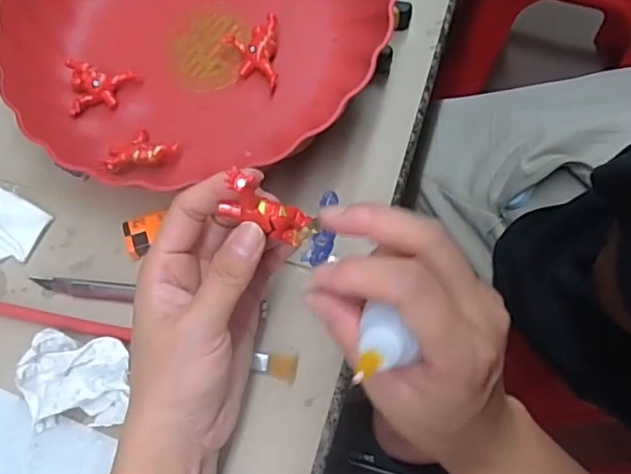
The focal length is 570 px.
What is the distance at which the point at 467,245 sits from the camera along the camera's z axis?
535 mm

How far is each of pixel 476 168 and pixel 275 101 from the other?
0.758ft

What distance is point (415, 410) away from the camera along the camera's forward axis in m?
0.230

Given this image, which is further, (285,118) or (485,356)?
(285,118)

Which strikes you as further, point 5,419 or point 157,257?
point 5,419

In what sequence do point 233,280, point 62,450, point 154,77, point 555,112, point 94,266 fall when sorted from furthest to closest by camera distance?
point 555,112 → point 154,77 → point 94,266 → point 62,450 → point 233,280

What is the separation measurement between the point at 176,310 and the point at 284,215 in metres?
0.064

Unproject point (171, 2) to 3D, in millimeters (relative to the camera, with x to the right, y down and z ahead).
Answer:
(-101, -164, 399)

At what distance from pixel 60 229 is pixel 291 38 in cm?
19.2

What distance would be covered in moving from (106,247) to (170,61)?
13.5 cm

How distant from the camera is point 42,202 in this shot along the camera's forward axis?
0.357 meters

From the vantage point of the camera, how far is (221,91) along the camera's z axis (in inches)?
14.88

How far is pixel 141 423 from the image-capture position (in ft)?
0.793

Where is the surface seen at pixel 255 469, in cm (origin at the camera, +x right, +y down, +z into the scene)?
(-3.0, 11.6, 28.8)

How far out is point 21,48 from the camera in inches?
14.22

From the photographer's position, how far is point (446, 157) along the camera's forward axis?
54.7 centimetres

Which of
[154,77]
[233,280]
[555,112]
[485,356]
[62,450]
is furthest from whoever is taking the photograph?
[555,112]

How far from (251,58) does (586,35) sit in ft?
3.705

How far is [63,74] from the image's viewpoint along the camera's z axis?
377 mm

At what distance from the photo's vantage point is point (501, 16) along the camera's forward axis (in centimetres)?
91.3

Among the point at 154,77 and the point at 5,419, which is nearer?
the point at 5,419

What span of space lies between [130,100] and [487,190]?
30.9cm

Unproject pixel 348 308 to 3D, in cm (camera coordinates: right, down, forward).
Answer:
(1.3, 2.8, 22.7)
